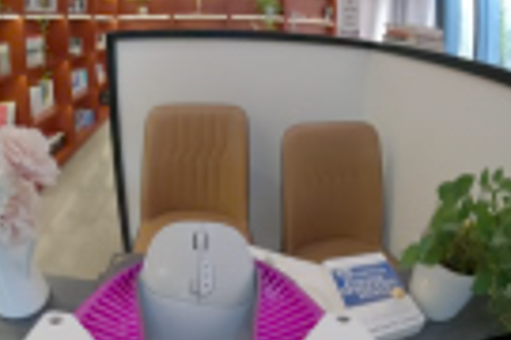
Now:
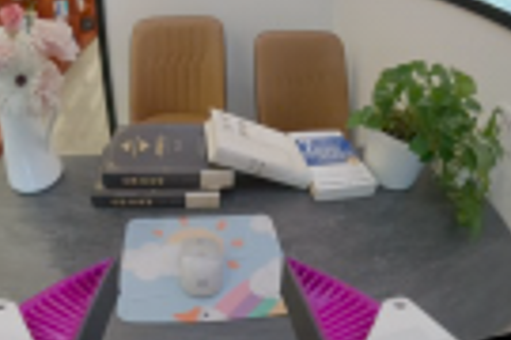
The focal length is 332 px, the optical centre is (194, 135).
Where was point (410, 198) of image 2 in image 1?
[457, 328]
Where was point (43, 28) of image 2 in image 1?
[15, 139]
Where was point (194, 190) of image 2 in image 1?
out of view
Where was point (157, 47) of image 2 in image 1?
[173, 137]
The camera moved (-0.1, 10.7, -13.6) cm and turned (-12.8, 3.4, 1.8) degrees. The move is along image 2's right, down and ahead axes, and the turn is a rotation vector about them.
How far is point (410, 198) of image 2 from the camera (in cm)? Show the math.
In image 1: (457, 328)
Lens distortion: too large to triangulate
Depth: about 59.0 cm
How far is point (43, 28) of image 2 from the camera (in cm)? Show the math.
In image 1: (15, 139)
Lens distortion: too large to triangulate
Depth: about 47.6 cm
